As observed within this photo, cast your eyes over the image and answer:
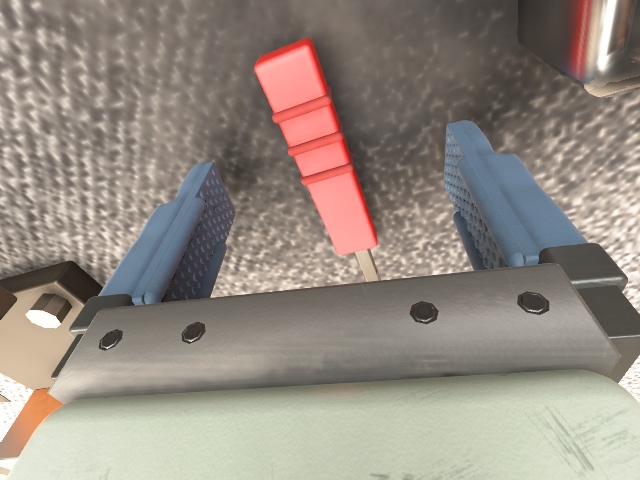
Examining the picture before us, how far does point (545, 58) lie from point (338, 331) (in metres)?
0.11

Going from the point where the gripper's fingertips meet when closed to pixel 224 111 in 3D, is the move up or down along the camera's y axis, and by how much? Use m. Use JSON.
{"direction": "up", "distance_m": 0.025}

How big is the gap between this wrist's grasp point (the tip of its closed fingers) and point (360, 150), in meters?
0.02

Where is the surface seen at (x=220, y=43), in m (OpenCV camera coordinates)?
(-0.037, -0.073, 0.129)

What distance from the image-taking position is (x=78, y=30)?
0.418 feet

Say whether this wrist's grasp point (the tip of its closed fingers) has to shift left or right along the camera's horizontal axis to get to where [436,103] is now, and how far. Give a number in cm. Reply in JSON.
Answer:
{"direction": "right", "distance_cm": 4.3}

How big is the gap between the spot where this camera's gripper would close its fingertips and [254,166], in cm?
3.7

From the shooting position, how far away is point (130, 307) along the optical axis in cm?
7.6

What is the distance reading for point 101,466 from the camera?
51 mm

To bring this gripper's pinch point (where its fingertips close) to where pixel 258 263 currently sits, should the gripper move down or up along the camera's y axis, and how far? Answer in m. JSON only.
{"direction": "down", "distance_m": 0.043}

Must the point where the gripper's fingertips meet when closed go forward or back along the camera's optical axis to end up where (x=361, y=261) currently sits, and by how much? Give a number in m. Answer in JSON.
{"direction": "forward", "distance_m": 0.051}

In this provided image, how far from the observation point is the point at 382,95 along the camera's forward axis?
14.0 centimetres

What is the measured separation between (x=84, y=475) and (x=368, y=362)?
4.4 centimetres

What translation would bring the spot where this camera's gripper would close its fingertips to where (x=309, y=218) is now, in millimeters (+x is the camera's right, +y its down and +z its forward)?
(-10, 18, 32)

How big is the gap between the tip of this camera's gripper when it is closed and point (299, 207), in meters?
0.03

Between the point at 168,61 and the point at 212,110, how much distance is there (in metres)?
0.02

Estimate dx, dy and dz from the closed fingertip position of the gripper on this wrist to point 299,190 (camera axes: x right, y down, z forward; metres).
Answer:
(-0.014, 0.005, 0.021)

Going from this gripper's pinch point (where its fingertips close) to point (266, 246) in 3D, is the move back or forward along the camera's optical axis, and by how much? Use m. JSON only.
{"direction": "forward", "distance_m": 0.046}

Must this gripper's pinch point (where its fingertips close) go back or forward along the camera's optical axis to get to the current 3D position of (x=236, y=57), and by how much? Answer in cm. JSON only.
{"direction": "back", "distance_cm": 1.9}

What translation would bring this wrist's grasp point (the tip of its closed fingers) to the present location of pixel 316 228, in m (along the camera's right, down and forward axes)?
(-0.006, 0.023, 0.036)
